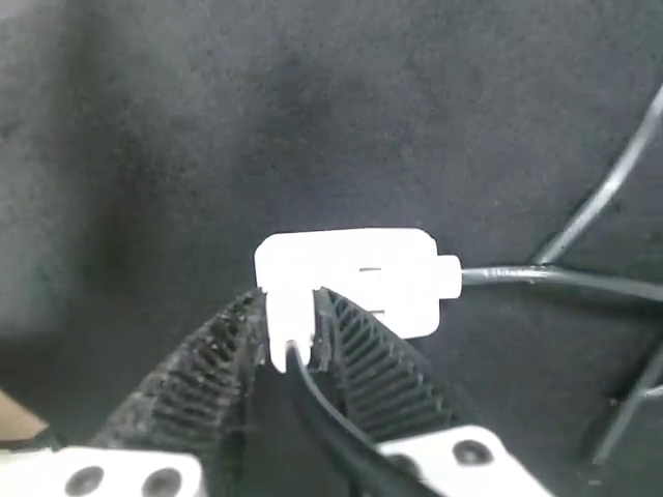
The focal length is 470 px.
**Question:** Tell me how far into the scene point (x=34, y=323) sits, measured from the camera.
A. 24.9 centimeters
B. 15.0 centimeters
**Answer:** B

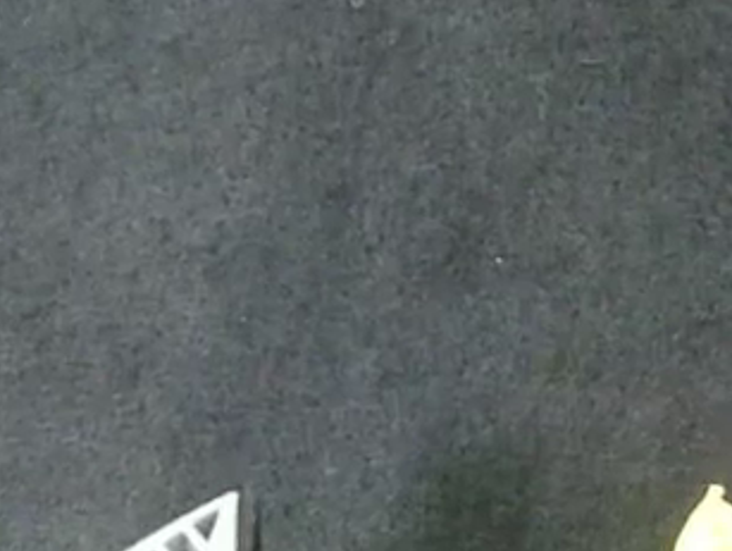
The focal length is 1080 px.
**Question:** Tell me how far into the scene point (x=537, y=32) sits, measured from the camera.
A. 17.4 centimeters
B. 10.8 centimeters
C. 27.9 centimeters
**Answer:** A

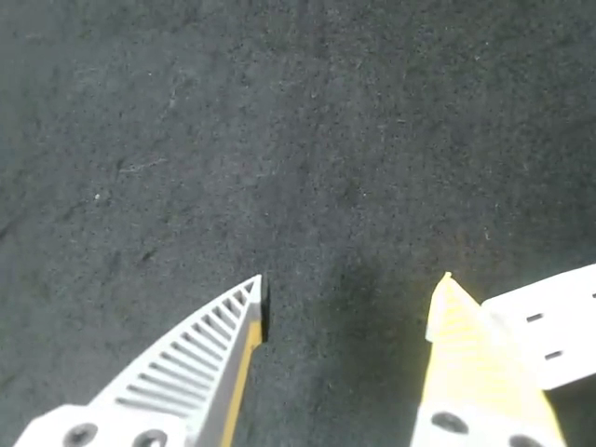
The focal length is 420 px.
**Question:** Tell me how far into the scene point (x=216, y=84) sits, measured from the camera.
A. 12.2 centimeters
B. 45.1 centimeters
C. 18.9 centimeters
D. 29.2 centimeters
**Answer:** C

